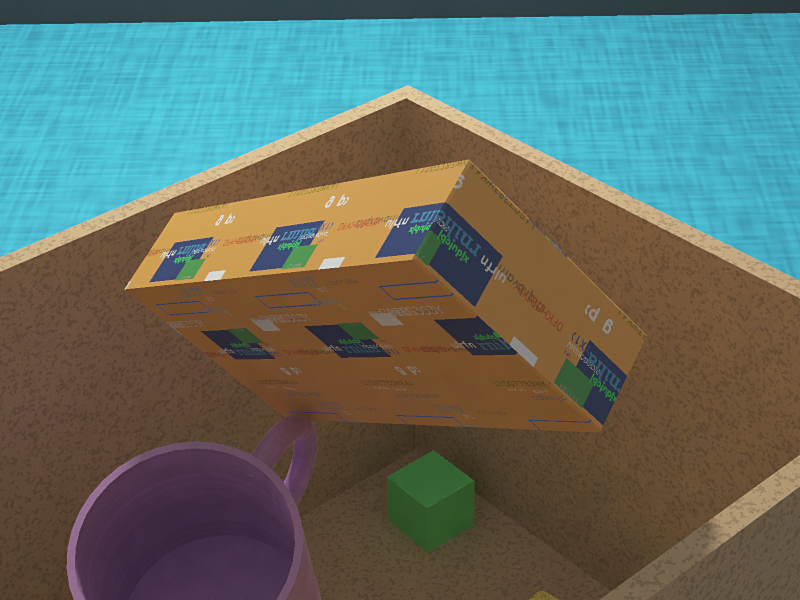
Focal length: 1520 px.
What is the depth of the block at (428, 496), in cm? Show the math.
True size ≈ 4.3 cm
Endpoints: (409, 464), (452, 536)
Size in the image = √((452 − 409)² + (536 − 464)²) = 84 px
Depth = focal length × true size ÷ size in the image = 1520 × 4.3 ÷ 84 = 77.8 cm
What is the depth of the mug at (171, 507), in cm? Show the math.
True size ≈ 8.1 cm
Endpoints: (82, 507), (296, 507)
Size in the image = 296 − 82 = 214 px
Depth = focal length × true size ÷ size in the image = 1520 × 8.1 ÷ 214 = 57.5 cm
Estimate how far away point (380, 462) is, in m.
0.825
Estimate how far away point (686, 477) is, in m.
0.669
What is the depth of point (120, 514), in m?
0.594
